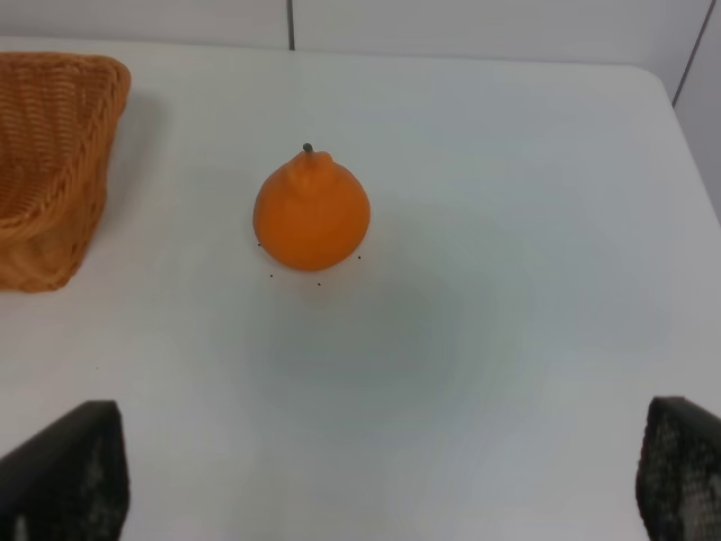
Question: What's the approach-axis offset to the orange at (311, 213) from the fingertips? Answer in a sentence.
Answer: The forward distance from the fingertips along the tool axis to the orange at (311, 213) is 33.2 centimeters.

Question: How far do I need to slide sideways to line up with the orange at (311, 213)? Answer in a sentence.
Answer: The sideways correction needed to align the end effector with the orange at (311, 213) is 3.4 centimeters left.

